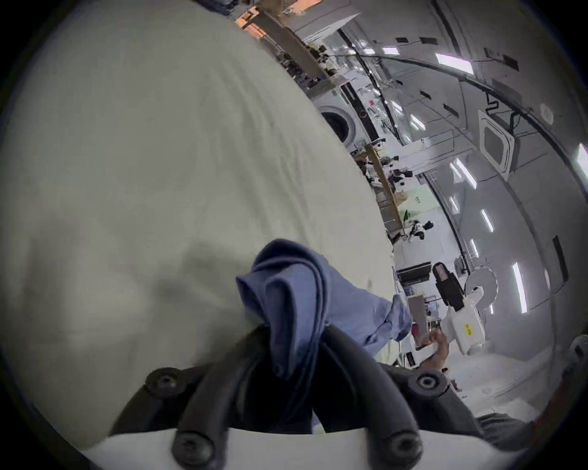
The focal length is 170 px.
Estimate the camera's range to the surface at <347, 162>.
Roughly 0.759 m

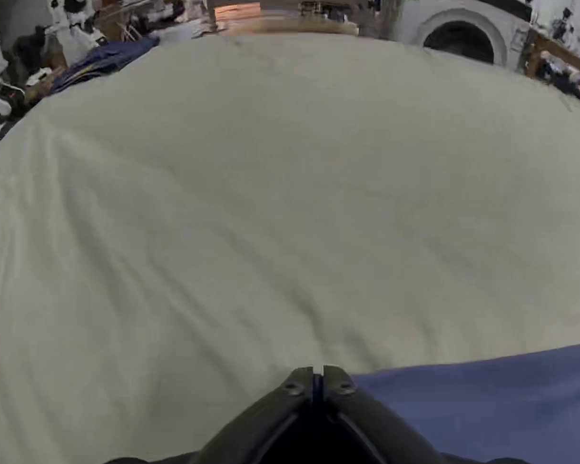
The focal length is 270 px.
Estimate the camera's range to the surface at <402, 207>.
Roughly 0.186 m

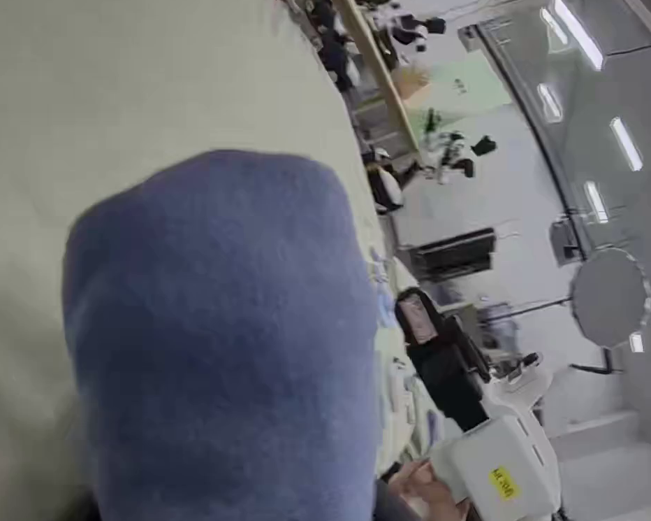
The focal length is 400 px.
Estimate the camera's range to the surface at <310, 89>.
Roughly 0.899 m

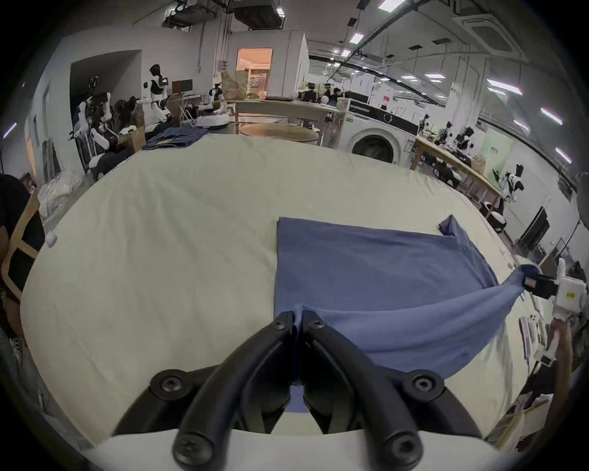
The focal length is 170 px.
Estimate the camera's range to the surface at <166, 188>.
Roughly 0.352 m

